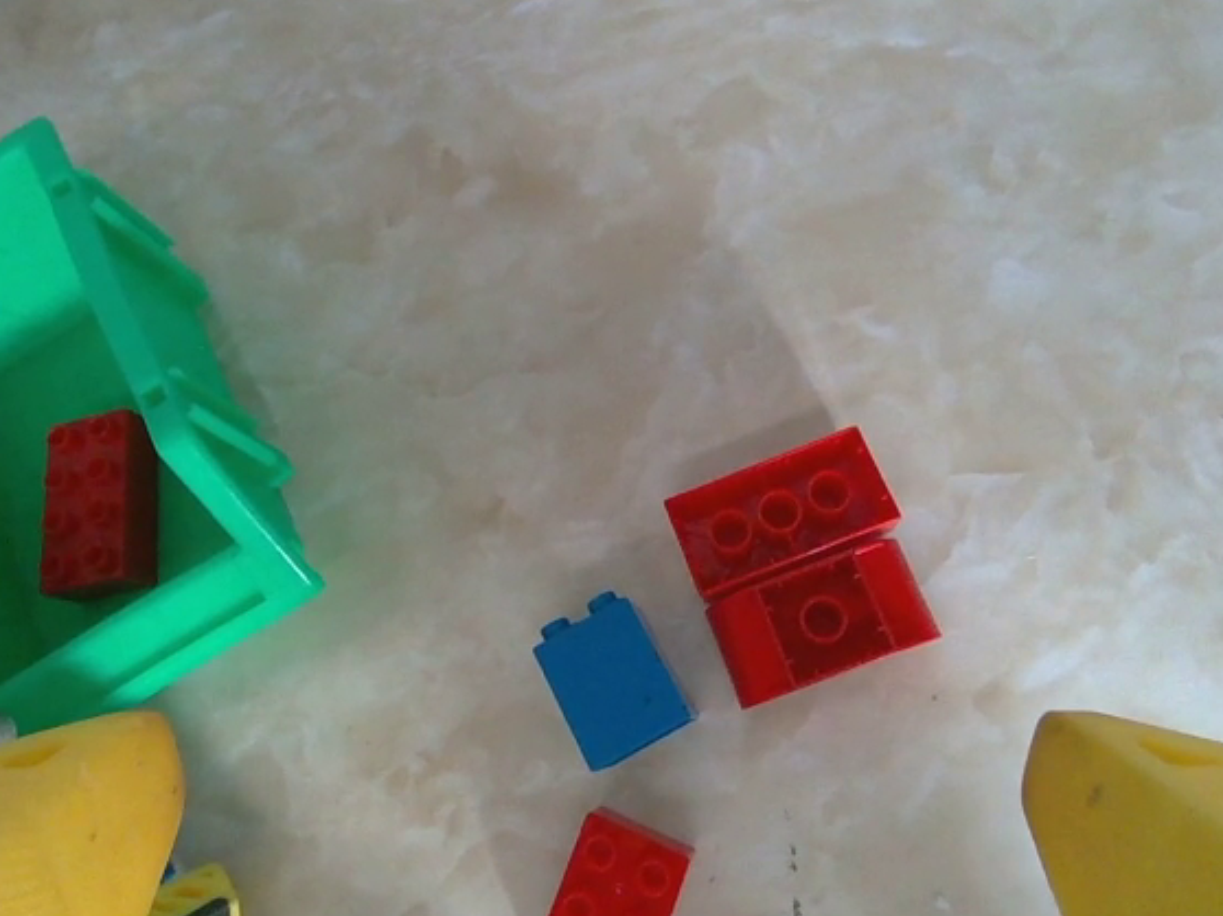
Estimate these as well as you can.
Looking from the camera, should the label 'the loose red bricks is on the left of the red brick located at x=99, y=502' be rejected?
yes
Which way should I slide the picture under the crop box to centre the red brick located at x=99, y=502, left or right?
right
